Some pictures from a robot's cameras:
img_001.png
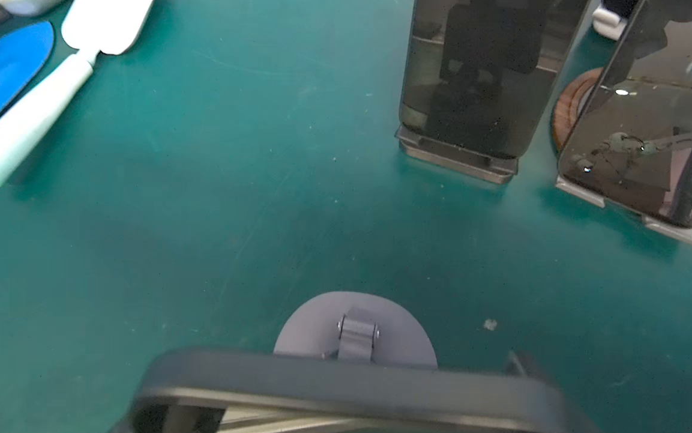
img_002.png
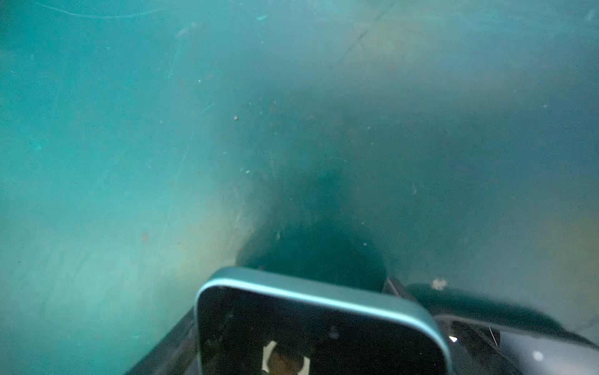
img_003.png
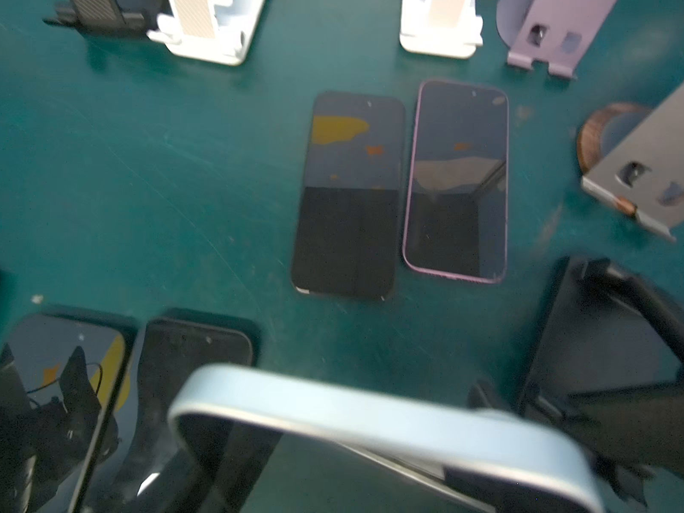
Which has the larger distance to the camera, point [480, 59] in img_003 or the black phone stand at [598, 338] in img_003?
Point [480, 59] in img_003.
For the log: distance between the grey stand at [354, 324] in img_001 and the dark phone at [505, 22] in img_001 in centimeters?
15.5 centimetres.
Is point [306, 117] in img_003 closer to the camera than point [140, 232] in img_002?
No.
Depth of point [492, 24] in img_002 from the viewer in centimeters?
9.8 centimetres.
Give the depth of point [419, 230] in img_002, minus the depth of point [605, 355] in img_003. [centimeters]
-8.7 centimetres.
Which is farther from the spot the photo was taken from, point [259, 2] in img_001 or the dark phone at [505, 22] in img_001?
Point [259, 2] in img_001.
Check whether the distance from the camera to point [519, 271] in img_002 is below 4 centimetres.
No.
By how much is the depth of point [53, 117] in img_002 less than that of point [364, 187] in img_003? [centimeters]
8.3 centimetres.
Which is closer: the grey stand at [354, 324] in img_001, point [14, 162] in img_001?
The grey stand at [354, 324] in img_001.
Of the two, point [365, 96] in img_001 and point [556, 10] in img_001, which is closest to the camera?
Point [556, 10] in img_001.
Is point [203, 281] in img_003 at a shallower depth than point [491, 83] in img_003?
Yes.
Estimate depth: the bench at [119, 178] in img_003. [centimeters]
21.3 centimetres.
